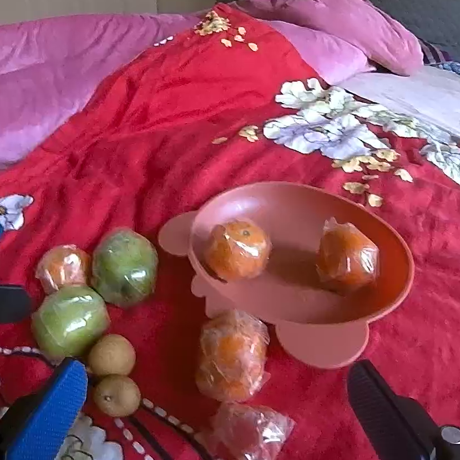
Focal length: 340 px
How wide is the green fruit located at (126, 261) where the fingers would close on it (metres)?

0.041

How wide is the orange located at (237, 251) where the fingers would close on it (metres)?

0.042

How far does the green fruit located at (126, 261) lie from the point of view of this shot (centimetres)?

20.8

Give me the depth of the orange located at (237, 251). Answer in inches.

8.1

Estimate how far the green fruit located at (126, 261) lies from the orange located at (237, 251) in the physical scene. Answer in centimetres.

6.9

